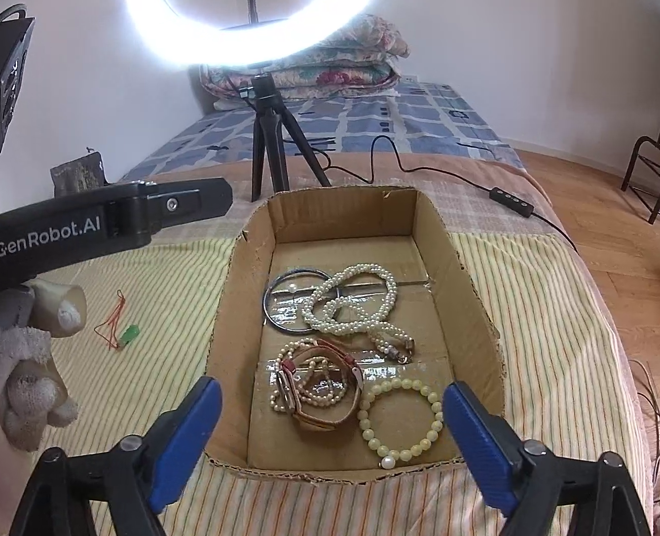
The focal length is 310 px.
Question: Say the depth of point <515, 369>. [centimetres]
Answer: 21.3 centimetres

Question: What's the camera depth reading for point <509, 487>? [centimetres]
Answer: 5.2 centimetres

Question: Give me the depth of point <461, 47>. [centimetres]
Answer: 114.4 centimetres

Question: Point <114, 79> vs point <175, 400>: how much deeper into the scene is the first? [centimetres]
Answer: 38.6 centimetres

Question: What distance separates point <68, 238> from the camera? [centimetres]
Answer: 6.1 centimetres

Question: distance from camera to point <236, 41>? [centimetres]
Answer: 24.7 centimetres

